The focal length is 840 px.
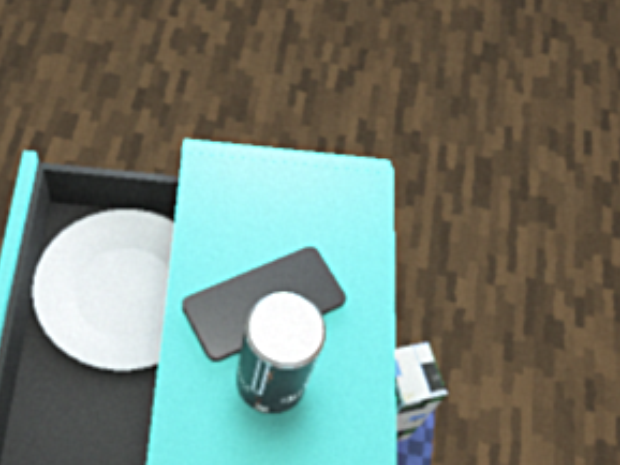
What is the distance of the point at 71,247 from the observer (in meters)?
0.91

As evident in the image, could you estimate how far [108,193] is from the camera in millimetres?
936

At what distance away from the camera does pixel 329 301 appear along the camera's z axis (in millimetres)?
822

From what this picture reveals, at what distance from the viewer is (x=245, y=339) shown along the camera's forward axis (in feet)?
2.22

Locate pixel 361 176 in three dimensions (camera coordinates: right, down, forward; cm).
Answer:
(5.4, -5.9, 91.4)

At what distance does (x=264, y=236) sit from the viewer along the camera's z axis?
0.86m

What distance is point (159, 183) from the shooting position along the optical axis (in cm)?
91.6

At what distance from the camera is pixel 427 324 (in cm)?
226.0

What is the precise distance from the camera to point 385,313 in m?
0.83

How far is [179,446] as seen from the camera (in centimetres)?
73.3
